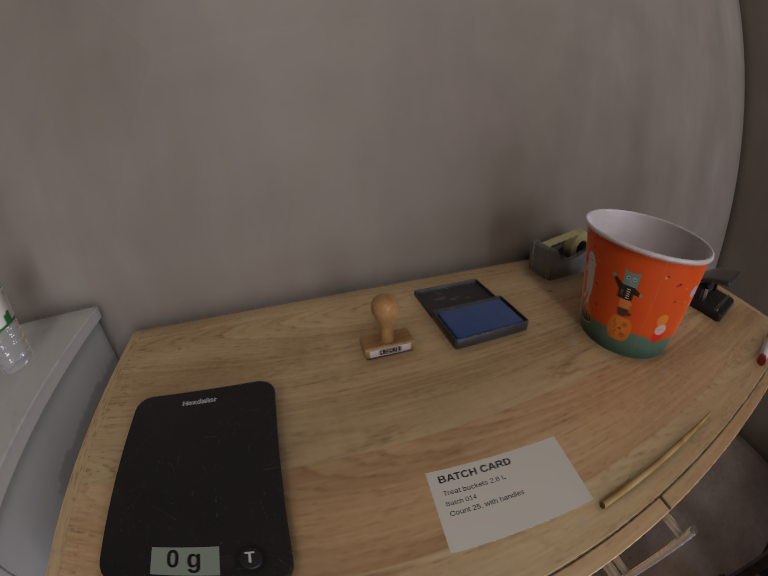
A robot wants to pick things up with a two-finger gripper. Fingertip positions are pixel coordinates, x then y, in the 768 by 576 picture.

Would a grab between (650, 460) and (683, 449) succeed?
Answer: No

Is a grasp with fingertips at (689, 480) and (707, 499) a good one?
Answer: No

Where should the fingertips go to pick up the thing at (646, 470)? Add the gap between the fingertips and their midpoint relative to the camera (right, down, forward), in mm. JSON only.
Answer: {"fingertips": [[658, 445], [676, 464]], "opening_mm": 29, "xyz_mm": [271, 160, 221]}

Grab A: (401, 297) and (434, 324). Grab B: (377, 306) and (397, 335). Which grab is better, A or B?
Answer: B

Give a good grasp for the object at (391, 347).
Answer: [[360, 324], [406, 311]]

